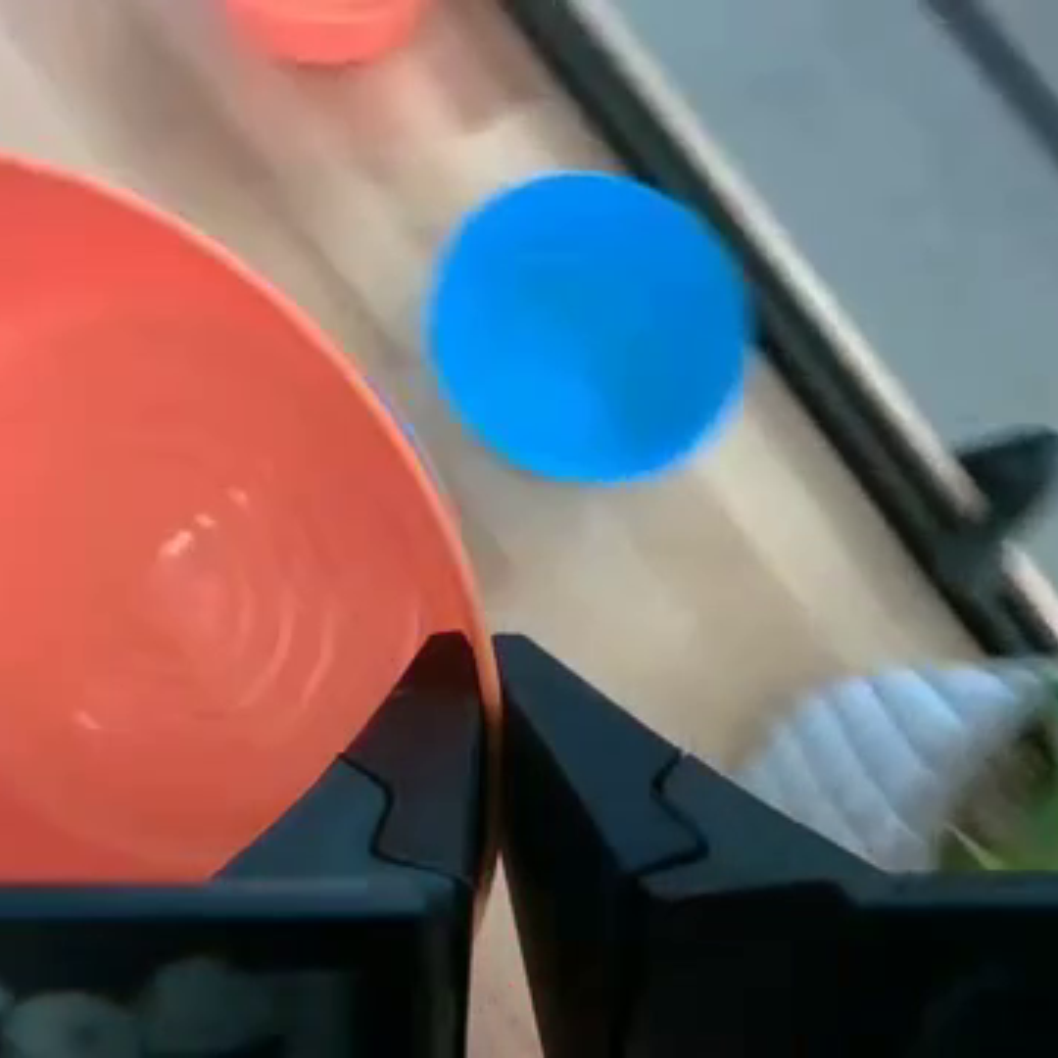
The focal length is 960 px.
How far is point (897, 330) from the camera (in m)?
1.374
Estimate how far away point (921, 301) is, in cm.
138.7
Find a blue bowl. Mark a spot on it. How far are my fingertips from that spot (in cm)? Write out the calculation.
Where the fingertips would meet: at (502, 689), depth ≈ 10.9 cm
Blue bowl: at (586, 310), depth ≈ 39.2 cm
Forward = object depth - fingertip depth = 39.2 - 10.9 = 28.3 cm
Right of the fingertips ≈ 6.2 cm
Down from the fingertips ≈ -10.7 cm
Total distance = √(forward² + right² + down²) = √(28.3² + 6.2² + (-10.7)²) = 30.9 cm
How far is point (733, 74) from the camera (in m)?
1.411
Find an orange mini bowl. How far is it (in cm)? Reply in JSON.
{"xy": [7, 577], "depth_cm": 15.2}
